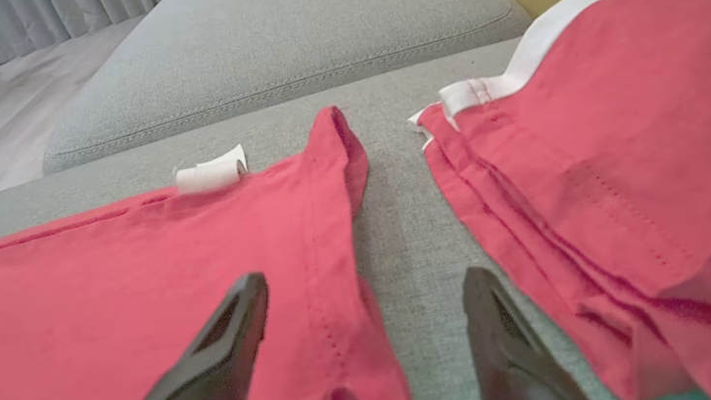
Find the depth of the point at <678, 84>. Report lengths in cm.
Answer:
That's 13.4 centimetres.
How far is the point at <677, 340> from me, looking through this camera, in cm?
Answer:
Roughly 9.8 centimetres.
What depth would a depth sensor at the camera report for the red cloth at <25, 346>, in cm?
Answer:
It's roughly 15.7 centimetres from the lens.
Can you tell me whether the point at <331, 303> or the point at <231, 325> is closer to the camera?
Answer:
Looks like the point at <231, 325>.
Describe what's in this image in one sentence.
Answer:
Two pinkish-red pieces of fabric with white trim or tabs lie on a grey upholstered surface, with two dark gripper fingers at the bottom of the view.
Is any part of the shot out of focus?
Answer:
Yes, the gripper fingers look blurry.
